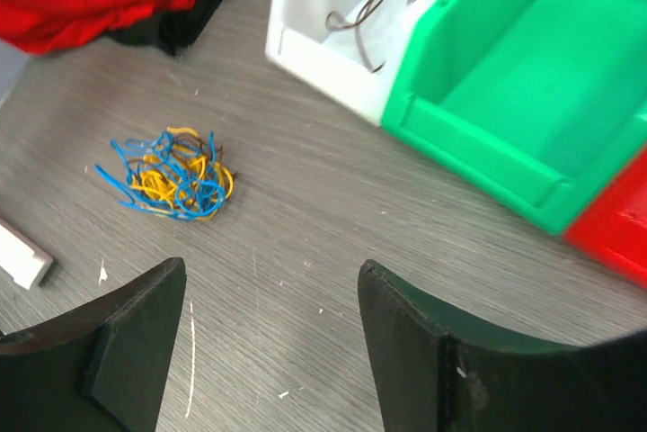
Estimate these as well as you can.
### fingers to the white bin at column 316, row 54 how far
7.5 in

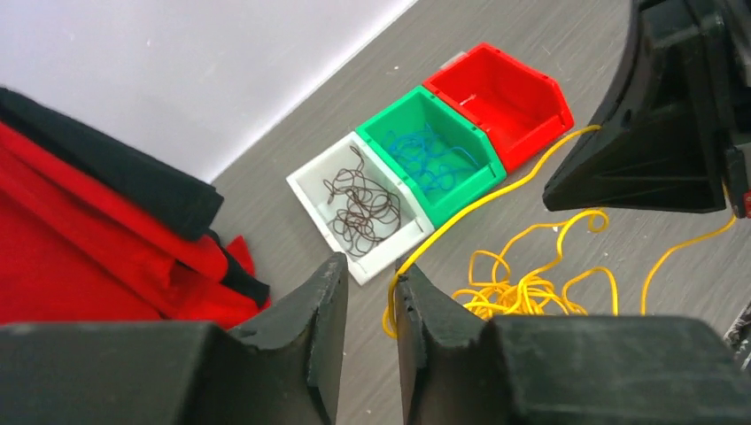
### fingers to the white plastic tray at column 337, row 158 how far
16.5 in

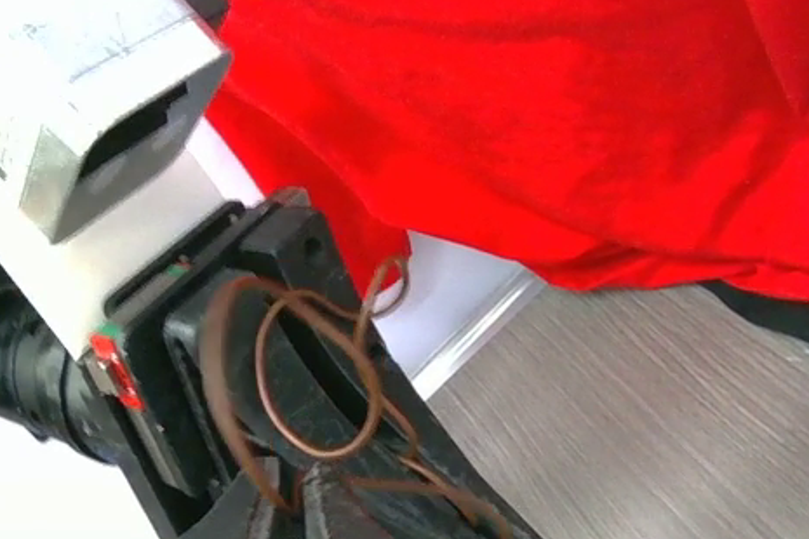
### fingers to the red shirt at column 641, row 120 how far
13.5 in

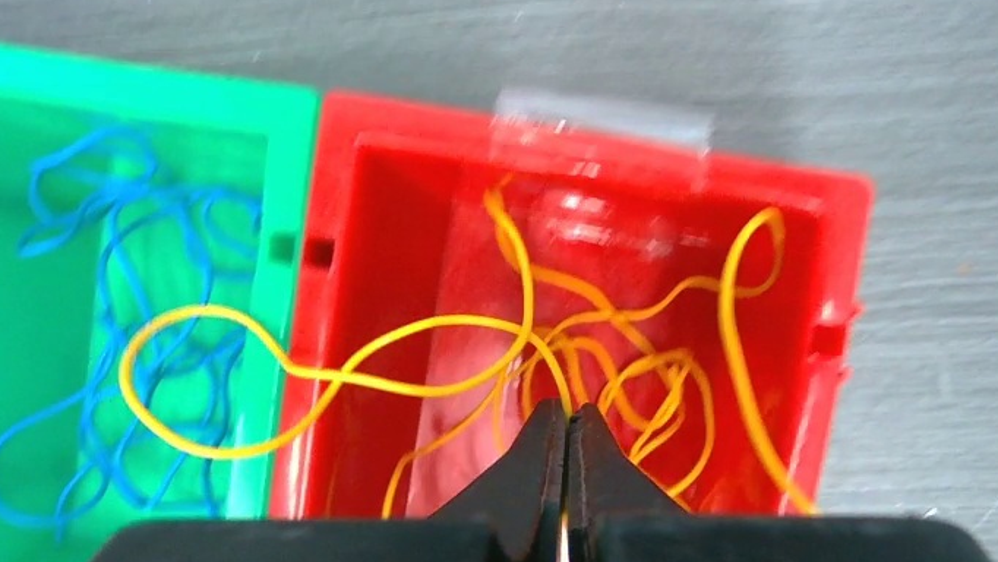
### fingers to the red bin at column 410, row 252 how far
2.7 in

